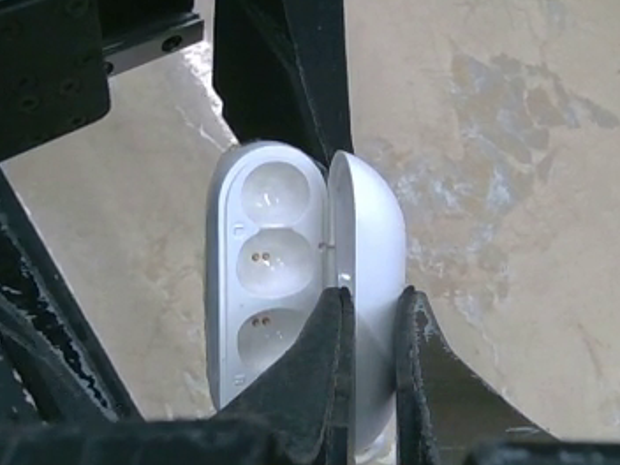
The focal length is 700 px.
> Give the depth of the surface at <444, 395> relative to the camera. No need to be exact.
Around 9 centimeters.
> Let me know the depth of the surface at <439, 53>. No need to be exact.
Around 43 centimeters.
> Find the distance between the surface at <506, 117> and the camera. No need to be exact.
Around 42 centimeters.
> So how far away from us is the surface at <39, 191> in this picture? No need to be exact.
Around 39 centimeters.
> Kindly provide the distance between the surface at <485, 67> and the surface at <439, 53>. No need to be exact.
Around 3 centimeters.
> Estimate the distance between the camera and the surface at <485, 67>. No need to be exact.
Around 43 centimeters.
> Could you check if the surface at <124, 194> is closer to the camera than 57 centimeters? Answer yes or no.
Yes.
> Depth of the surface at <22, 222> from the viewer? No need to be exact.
Around 39 centimeters.
